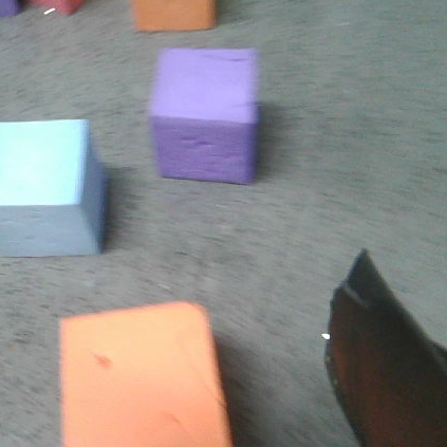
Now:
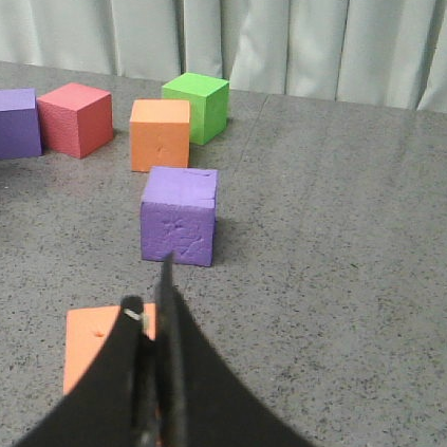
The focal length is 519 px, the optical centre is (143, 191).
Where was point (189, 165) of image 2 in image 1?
[215, 19]
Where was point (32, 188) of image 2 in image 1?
[11, 69]
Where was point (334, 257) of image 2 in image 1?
[414, 157]
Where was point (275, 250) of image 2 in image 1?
[333, 151]
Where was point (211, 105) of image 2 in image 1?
out of view
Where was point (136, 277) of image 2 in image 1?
[154, 205]
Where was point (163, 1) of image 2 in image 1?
out of view
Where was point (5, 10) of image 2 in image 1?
out of view
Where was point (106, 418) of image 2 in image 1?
on the gripper
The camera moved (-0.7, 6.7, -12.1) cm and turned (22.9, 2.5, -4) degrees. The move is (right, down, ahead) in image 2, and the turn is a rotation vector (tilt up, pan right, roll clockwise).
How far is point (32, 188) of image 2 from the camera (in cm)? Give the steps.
Same point in image 1: (11, 69)
Lens distortion: small
Corrected for the turn = (11, 69) rotated by (-22.9, -2.5, 4) degrees = (-10, 269)
Parallax in y = 269 − 188 = 81 px
Pixels from centre = 269 − 191 = 78 px
Depth = (focal length × move down − pixels from centre × move ahead) ÷ parallax = (519 × 6.7 − 78 × (-12.1)) ÷ 81 = (3477.3 − (-943.8)) ÷ 81 = 4421.1 ÷ 81 = 54.6 cm
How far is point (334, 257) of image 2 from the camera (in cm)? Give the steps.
Same point in image 1: (414, 157)
Lens distortion: small
Corrected for the turn = (414, 157) rotated by (-22.9, -2.5, 4) degrees = (396, 389)
Parallax in y = 389 − 257 = 132 px
Pixels from centre = 389 − 191 = 198 px
Depth = (focal length × move down − pixels from centre × move ahead) ÷ parallax = (519 × 6.7 − 198 × (-12.1)) ÷ 132 = (3477.3 − (-2395.8)) ÷ 132 = 5873.1 ÷ 132 = 44.5 cm
